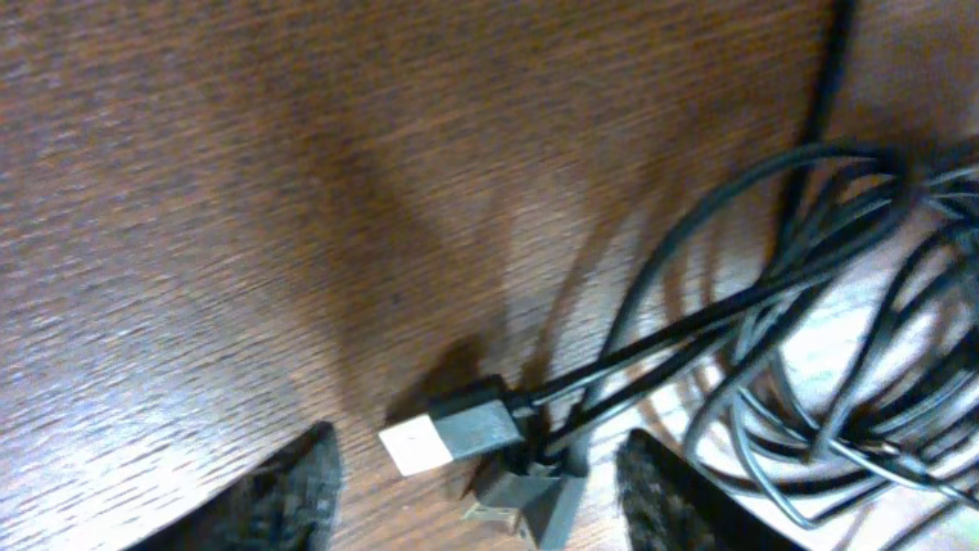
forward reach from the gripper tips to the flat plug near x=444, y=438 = 1 cm
